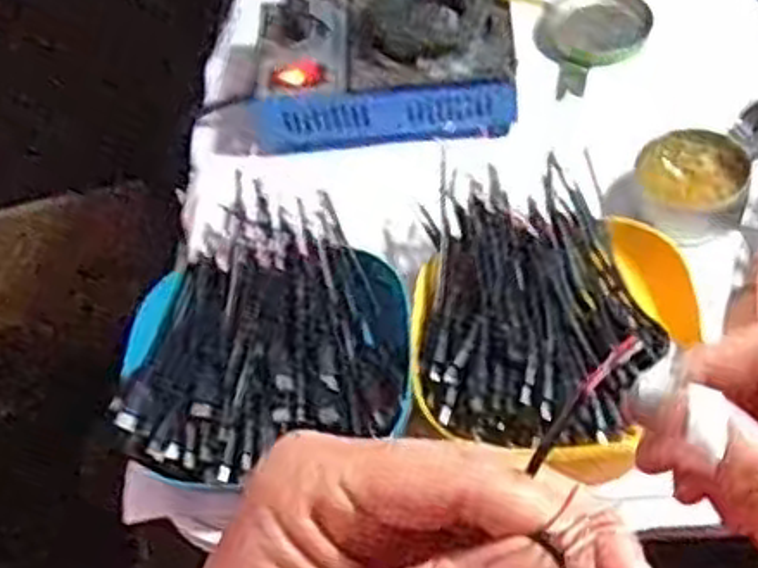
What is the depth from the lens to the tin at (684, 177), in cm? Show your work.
Opposite edges: (632, 183), (751, 183)
Real span parallel to the image plane ≈ 6.5 cm
Apparent span = 751 - 632 = 119 px
Focal length ≈ 1080 px
Distance from the camera = focal length * real span / apparent span = 1080 * 6.5 / 119 = 59.0 cm
